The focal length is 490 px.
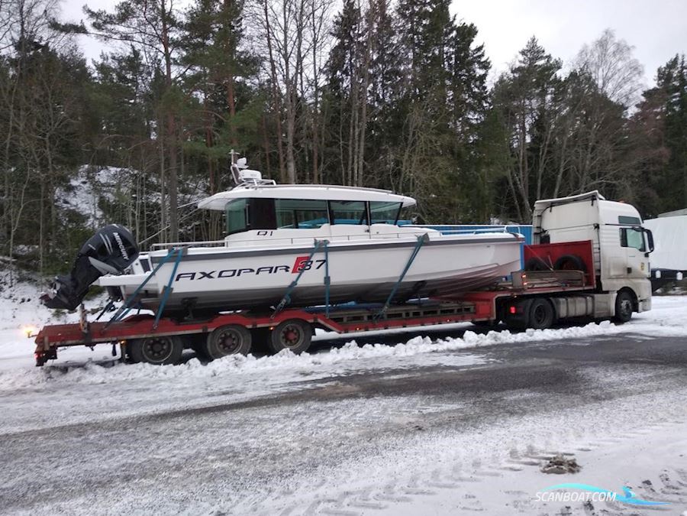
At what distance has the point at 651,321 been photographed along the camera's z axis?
11.3 metres

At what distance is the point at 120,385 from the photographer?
641 centimetres

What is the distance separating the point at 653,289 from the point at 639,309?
14.3ft

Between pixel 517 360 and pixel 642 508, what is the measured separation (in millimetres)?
4362

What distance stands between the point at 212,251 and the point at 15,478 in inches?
165

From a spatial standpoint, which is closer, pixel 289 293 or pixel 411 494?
pixel 411 494

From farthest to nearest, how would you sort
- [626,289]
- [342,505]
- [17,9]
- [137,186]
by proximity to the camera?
[137,186] → [17,9] → [626,289] → [342,505]

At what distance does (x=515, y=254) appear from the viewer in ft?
32.7

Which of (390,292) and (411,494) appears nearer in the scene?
(411,494)

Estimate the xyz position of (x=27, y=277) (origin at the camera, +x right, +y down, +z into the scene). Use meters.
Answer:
(-12.09, 0.73, 18.91)

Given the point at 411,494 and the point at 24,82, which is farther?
the point at 24,82

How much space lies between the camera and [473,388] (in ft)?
18.8

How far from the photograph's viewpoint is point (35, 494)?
339 cm

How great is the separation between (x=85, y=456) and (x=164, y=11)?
1964cm

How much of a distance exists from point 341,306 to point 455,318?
221cm

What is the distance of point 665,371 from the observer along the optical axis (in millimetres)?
6445

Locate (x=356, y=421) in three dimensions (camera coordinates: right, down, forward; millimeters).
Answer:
(126, 1536, 4641)

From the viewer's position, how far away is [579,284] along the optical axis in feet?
36.0

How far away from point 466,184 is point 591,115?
48.1 ft

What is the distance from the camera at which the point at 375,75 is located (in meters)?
24.0

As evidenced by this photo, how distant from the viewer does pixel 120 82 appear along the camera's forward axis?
2069cm

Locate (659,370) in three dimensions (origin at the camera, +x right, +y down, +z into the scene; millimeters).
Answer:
(4183, 1484, 6527)

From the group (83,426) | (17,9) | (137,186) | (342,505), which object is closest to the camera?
(342,505)
